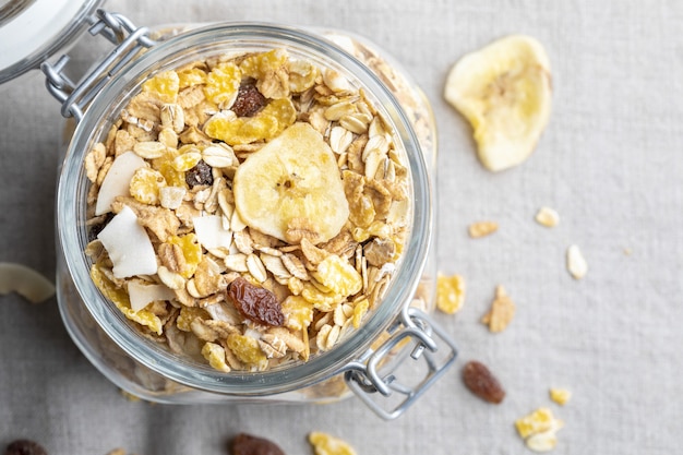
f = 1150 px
**Check which of the dried fruit piece at (x=503, y=98) and the glass jar at (x=327, y=374) is farther from the camera. Reply in plain English.**
Given the dried fruit piece at (x=503, y=98) and the glass jar at (x=327, y=374), the farther one from the lens is the dried fruit piece.

**From where this photo was taken, how far away is the yellow corn flake at (x=253, y=124)? Reply in plain English.**
The z-distance from the camera to the yellow corn flake at (x=253, y=124) is 28.7 centimetres.

**Which of the two, pixel (x=397, y=37) or the coconut flake at (x=128, y=246), is further from the camera? Reply in plain English.**
Ranking pixel (x=397, y=37) and the coconut flake at (x=128, y=246) by depth, the farther comes out as pixel (x=397, y=37).

**Could you estimate how far the raisin at (x=255, y=302) is from the camera? Reply in plain English.**
From the lens, the raisin at (x=255, y=302) is about 27.8 centimetres away.

**Please give distance of the glass jar at (x=327, y=374) from the metal clasp at (x=103, y=70). Reply in plain English.**
The direct distance between the glass jar at (x=327, y=374) and the metal clasp at (x=103, y=70) works out to 9.8 centimetres.

**I need the actual distance from the coconut flake at (x=128, y=246) to the yellow corn flake at (x=253, y=124), not the on-screen one. Reply in plain English.**
From the coconut flake at (x=128, y=246) to the yellow corn flake at (x=253, y=124) it is 4.3 centimetres.

**Camera-to-metal clasp at (x=103, y=70) range? Reply in plain English.**
The z-distance from the camera to the metal clasp at (x=103, y=70) is 29.7 centimetres.

**Where along the depth axis is pixel (x=448, y=262), counting from the camera? Reply in plain English.**
Relative to the camera, pixel (x=448, y=262) sits at a depth of 37.1 centimetres.

